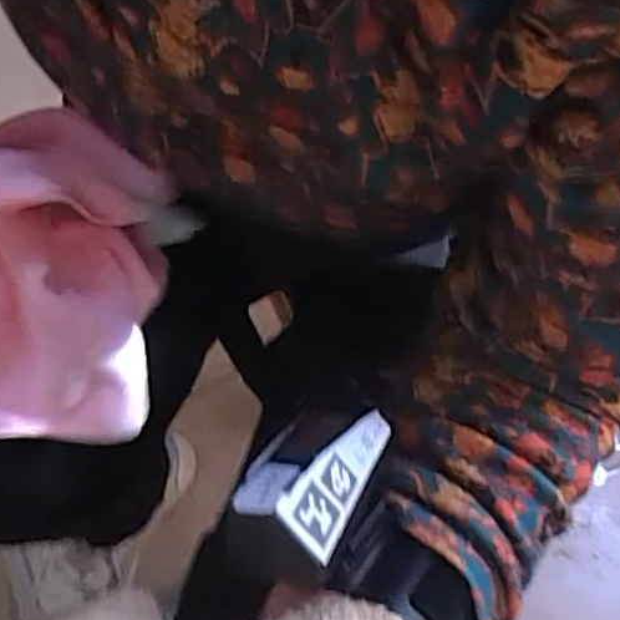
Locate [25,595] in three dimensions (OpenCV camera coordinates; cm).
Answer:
(-29.1, 29.2, 75.6)

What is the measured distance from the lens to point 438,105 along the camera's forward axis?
0.198 m

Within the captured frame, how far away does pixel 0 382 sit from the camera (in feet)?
1.294

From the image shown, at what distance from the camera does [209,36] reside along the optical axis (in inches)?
8.05

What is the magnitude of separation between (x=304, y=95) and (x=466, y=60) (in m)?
0.043

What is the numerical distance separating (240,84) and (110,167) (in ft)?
0.735

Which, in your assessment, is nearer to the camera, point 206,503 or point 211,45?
point 211,45

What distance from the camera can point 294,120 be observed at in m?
0.216

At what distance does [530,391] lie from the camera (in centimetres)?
28.0

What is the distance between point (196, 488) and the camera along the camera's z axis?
859 millimetres

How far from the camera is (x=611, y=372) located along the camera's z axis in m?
0.267

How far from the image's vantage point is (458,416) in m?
0.283

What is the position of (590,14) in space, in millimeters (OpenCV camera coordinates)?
(58, -61, 161)

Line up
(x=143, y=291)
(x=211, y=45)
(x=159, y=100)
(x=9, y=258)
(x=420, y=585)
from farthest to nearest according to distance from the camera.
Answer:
1. (x=143, y=291)
2. (x=9, y=258)
3. (x=159, y=100)
4. (x=420, y=585)
5. (x=211, y=45)

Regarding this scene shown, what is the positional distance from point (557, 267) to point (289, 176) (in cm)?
10.9

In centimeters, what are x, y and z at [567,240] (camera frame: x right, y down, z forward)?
(7.5, -2.0, 22.2)

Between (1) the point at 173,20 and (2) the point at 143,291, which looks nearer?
(1) the point at 173,20

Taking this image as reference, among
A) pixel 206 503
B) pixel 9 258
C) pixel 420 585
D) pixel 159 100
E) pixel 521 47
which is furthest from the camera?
pixel 206 503

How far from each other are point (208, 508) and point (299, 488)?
0.668 meters

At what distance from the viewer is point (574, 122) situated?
0.616ft

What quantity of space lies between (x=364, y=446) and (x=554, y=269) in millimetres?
84

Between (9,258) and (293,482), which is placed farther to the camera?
(9,258)

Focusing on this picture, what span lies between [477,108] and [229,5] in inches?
2.70
